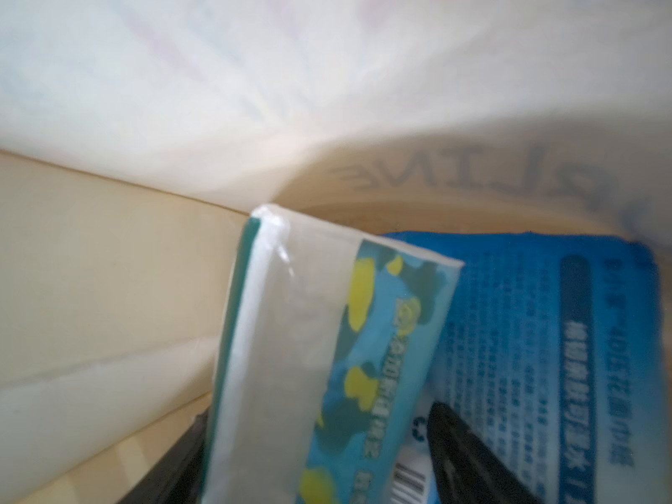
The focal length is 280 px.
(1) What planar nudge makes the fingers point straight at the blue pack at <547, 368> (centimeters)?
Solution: Right: 6.2 cm / up: 2.5 cm
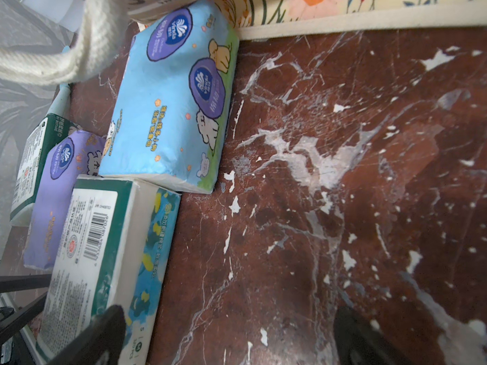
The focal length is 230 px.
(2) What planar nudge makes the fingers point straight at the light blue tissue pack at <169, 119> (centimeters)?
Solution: Left: 4.0 cm / up: 5.4 cm
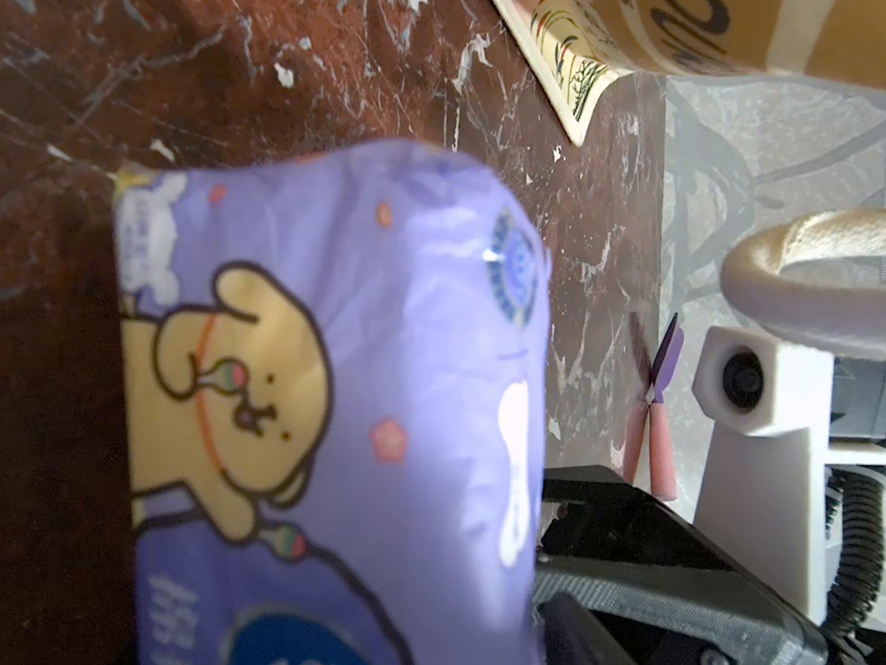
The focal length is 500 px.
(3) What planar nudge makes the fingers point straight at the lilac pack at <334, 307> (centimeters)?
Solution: Left: 0.6 cm / up: 6.3 cm
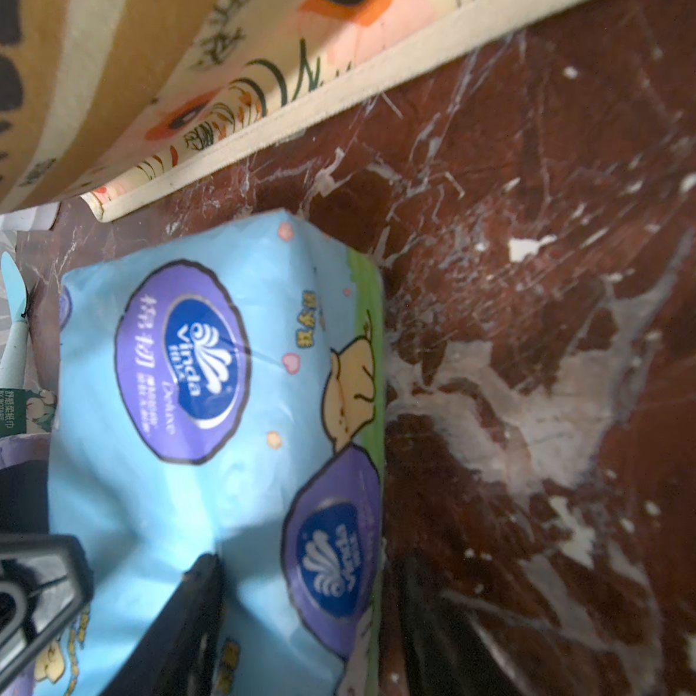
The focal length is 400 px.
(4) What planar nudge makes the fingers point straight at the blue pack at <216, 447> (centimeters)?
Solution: Left: 2.1 cm / up: 2.9 cm
